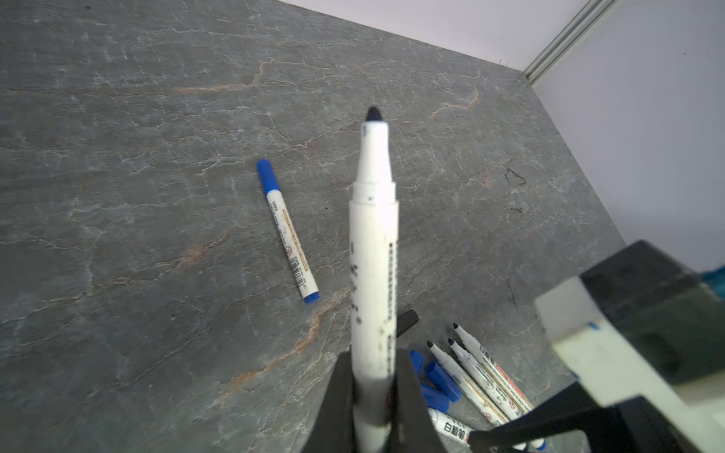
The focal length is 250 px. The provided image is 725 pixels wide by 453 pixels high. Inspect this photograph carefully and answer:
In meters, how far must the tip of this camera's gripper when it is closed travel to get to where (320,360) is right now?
0.133

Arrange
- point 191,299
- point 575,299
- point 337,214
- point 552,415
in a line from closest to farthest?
point 575,299
point 552,415
point 191,299
point 337,214

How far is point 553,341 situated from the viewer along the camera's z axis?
3.52 inches

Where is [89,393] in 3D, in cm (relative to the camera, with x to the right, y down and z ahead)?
(-17.0, 9.8, 15.6)

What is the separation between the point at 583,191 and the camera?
1.624 feet

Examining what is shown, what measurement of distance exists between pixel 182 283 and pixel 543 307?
0.763 ft

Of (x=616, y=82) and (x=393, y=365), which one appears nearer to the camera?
(x=393, y=365)

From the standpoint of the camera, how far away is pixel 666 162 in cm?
44.9

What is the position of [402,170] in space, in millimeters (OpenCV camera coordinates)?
(46, -64, 333)

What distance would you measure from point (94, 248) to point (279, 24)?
0.335 meters

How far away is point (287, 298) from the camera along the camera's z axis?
0.719ft

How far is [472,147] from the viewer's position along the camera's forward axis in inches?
16.26

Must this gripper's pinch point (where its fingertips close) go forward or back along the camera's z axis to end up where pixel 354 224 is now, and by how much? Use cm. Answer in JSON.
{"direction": "back", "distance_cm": 3.3}

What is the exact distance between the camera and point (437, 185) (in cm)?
34.5

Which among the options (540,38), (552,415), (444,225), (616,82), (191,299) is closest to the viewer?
(552,415)

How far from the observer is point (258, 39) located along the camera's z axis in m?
0.330

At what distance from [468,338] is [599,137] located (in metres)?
0.536

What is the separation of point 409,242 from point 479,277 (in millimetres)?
99

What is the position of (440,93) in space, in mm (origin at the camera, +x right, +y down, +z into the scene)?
(127, -210, 443)

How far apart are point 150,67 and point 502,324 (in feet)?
1.498

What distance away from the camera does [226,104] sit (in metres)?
0.273

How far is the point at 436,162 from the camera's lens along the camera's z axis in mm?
364

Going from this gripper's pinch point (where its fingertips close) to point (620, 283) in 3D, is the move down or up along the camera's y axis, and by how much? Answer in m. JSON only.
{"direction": "up", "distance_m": 0.032}

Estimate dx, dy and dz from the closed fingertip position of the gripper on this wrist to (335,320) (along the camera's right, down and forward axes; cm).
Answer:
(-2.8, 3.0, 13.2)

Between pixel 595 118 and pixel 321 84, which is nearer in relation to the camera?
pixel 321 84

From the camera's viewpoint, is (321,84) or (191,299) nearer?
(191,299)

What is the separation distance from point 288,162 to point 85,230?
0.163m
